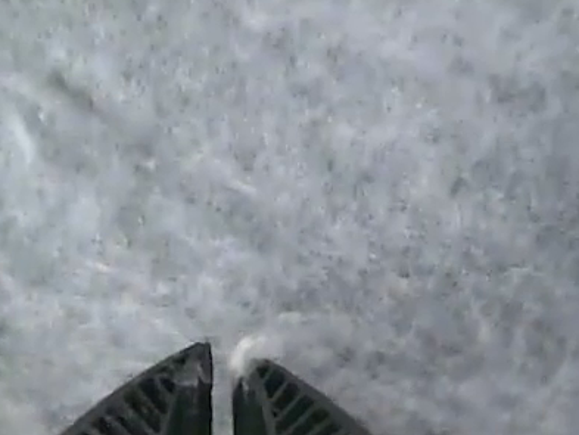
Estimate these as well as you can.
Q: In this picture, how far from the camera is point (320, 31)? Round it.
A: I'd say 14 cm.
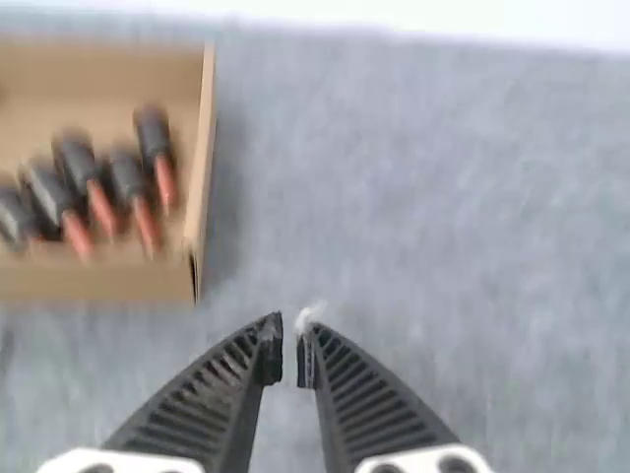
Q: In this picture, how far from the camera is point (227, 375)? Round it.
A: I'd say 10 cm.
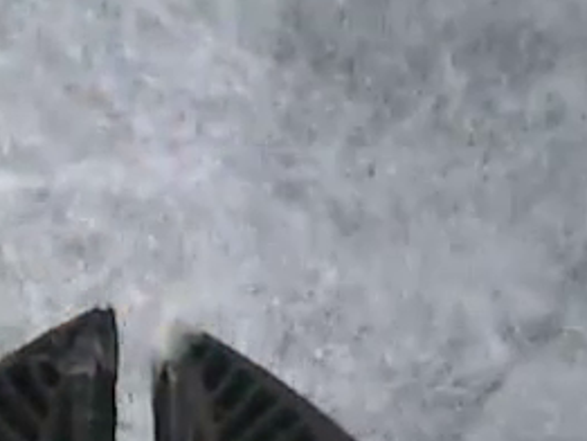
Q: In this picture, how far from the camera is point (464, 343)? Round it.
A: I'd say 17 cm.
